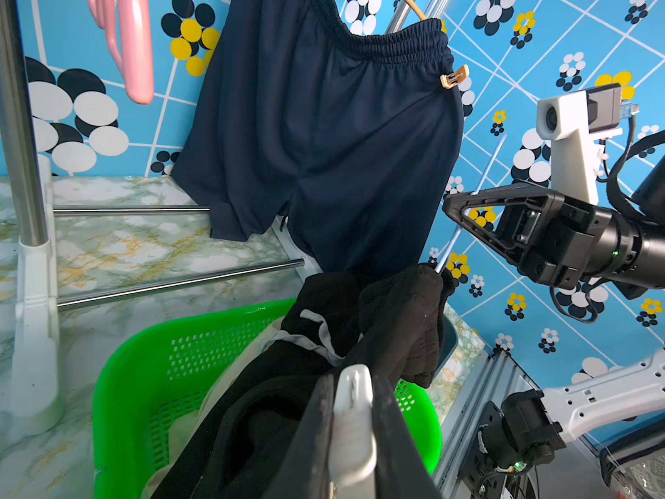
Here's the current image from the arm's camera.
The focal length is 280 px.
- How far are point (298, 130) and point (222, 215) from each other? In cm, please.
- ~23.9 cm
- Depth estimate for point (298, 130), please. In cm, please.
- ~45.6 cm
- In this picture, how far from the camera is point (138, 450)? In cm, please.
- ~31.6 cm
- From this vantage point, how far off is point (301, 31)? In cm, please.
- ~38.7 cm
